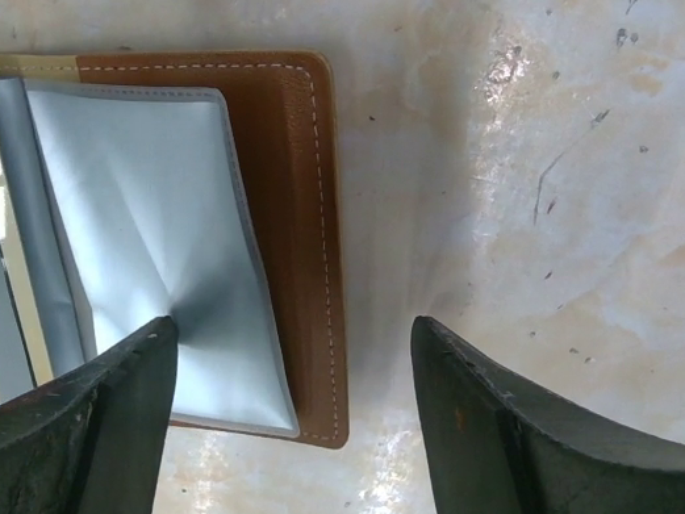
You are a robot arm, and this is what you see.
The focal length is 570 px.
Should the jaws be shifted right to match up with the spare sleeve located at x=145, y=218? -> No.
How far forward, along the gripper's axis, is the spare sleeve located at x=145, y=218 from the tips of the jaws? -> About 0.015 m.
